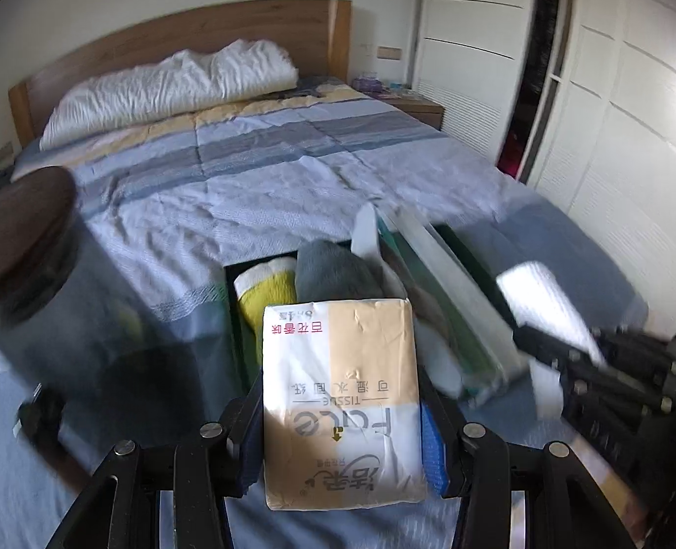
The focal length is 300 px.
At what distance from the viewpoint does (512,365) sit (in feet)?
0.777

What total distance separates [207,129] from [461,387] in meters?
0.905

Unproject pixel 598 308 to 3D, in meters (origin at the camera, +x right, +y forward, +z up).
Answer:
(0.395, 0.337, -0.042)

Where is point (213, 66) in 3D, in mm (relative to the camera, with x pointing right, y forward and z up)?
(-433, 837, 744)

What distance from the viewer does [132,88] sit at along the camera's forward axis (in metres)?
0.738

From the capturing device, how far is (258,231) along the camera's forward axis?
0.416m

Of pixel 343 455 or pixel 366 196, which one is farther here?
pixel 366 196

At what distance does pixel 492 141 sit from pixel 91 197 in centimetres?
152.2

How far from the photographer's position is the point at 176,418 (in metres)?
0.230

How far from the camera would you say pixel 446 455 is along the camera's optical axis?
0.068 metres

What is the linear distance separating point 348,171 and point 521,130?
1.100 meters

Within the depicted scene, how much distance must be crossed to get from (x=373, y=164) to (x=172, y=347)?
19.03 inches

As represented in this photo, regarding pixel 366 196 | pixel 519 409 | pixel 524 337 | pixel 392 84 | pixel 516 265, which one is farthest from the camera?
pixel 392 84

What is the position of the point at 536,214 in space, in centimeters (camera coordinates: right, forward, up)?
(37.6, 48.9, 12.2)

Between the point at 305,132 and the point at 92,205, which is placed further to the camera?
the point at 305,132

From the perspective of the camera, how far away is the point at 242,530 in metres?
0.164

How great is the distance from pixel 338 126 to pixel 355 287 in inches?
25.01

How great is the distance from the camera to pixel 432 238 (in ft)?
1.150

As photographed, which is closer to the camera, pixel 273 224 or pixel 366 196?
pixel 273 224

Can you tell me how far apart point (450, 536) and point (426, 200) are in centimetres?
46.6

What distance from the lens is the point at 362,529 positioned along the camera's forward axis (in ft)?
0.561

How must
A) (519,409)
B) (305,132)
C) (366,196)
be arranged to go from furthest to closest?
(305,132) → (366,196) → (519,409)

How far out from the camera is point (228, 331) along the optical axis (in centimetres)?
29.1
